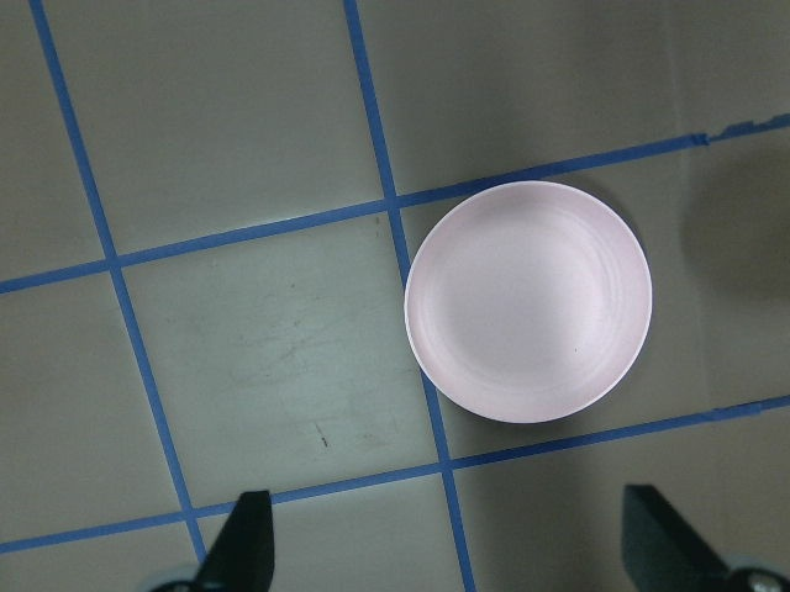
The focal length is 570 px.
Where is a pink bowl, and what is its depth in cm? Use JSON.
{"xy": [527, 307], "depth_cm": 48.4}
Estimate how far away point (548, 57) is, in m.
0.449
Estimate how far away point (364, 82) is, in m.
0.454
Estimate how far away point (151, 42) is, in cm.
45.0
